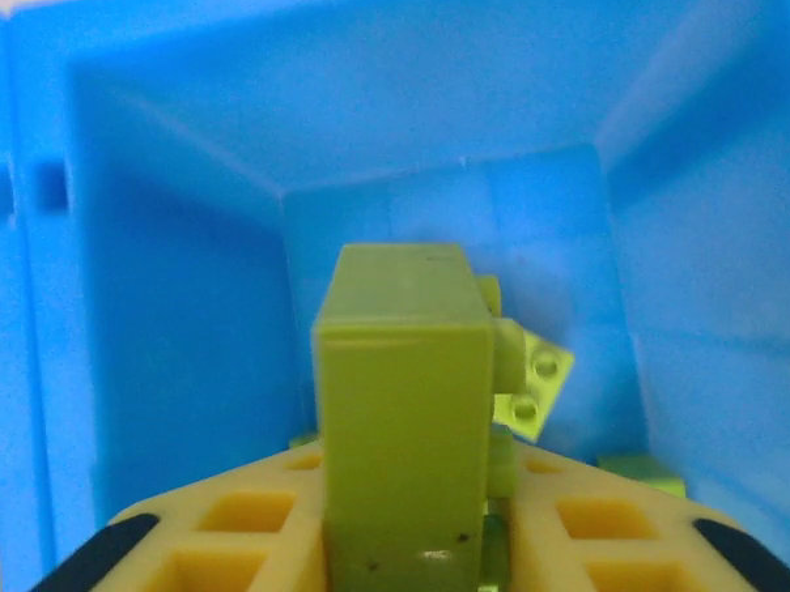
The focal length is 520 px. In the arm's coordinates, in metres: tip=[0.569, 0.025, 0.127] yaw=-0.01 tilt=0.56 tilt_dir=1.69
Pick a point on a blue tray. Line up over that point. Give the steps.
Blue tray: pixel (615, 131)
Spot straight below the gripper: (423, 462)
Error right in the picture ≈ 0.058 m
Error up in the picture ≈ 0.090 m
Picture right, in the arm's axes = (cos(yaw), sin(yaw)) = (cos(-0.01), sin(-0.01)) = (1.000, -0.010)
Picture up, in the arm's axes = (-sin(yaw), cos(yaw)) = (0.010, 1.000)
Move = error right × picture right + error up × picture up = 0.058 × (1.000, -0.010) + 0.090 × (0.010, 1.000) = (0.059, 0.089) m
New position = tip + move = (0.569, 0.025) + (0.059, 0.089) = (0.628, 0.114) m
Distance to move = √(0.059² + 0.089²) = 0.107 m
Lined up to begin with (within 0.02 m)? 0.107 ≥ 0.02, so no
